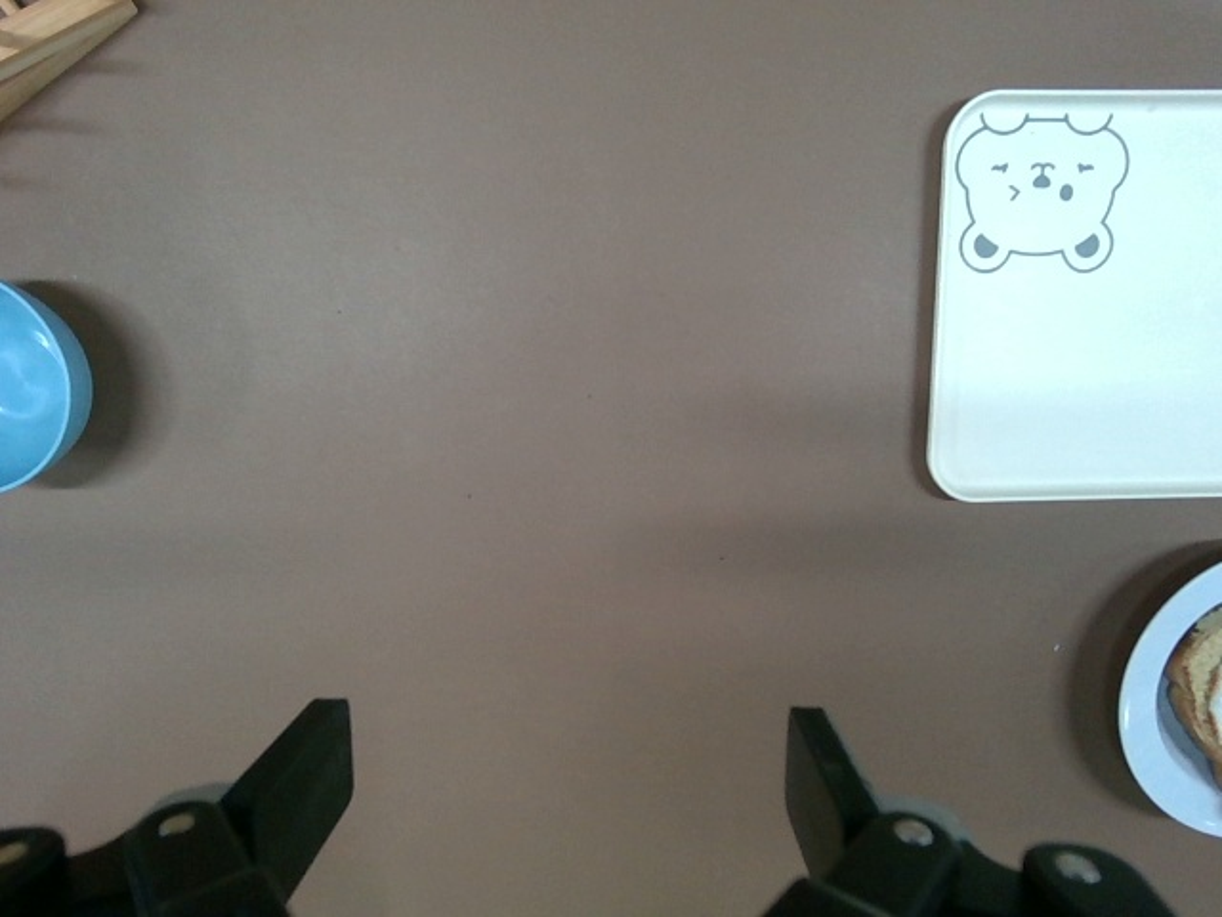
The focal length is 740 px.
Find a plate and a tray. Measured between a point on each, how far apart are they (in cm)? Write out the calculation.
Plate: pixel (1169, 765), depth ≈ 52.2 cm
Tray: pixel (1075, 390), depth ≈ 50.5 cm
Offset in the image plane ≈ 27.5 cm
Depth offset = 52.2 - 50.5 = 1.7 cm
Distance = sqrt(offset in the image plane^2 + depth offset^2) = sqrt(27.5^2 + 1.7^2) = 27.6 cm
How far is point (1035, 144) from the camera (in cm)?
47.9
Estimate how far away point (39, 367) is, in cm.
46.7
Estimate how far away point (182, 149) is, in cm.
46.4
